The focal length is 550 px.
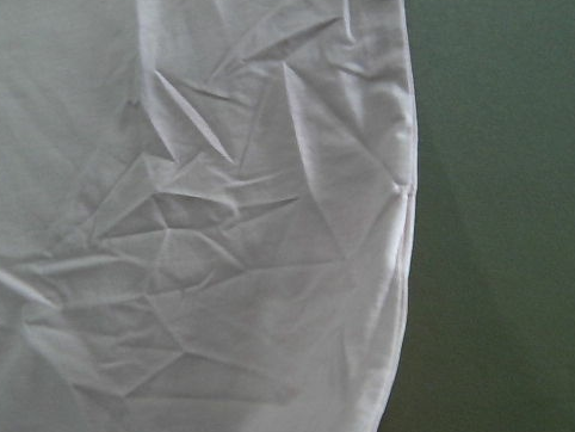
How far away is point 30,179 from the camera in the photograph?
9.53 inches

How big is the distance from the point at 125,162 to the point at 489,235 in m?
0.151

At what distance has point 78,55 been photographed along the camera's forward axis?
0.245 metres

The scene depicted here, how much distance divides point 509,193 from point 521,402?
0.078 meters

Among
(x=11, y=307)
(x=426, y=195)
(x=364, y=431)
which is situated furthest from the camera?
(x=11, y=307)

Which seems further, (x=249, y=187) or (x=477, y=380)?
(x=249, y=187)

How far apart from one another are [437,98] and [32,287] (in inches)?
7.32

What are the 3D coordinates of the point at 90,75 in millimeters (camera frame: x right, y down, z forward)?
(-86, -61, 243)

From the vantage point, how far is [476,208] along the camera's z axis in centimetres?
21.2

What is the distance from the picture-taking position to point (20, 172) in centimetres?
24.3

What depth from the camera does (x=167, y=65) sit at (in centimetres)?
23.8

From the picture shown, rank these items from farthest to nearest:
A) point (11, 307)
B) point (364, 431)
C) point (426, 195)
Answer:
point (11, 307) > point (426, 195) > point (364, 431)

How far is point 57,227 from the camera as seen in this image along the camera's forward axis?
0.238 metres

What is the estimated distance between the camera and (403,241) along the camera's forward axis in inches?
8.42

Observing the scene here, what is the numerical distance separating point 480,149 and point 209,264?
11.6cm

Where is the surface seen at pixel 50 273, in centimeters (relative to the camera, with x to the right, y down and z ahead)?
(-10.1, 2.5, 23.6)

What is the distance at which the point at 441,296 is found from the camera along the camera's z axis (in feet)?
0.690

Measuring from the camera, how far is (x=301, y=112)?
227 mm

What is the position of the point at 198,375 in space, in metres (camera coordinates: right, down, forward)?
(-0.036, 0.065, 0.221)

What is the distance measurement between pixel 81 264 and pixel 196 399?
0.075 meters

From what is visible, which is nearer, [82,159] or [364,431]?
[364,431]

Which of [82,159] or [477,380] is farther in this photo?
[82,159]

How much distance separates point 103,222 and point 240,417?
0.326ft
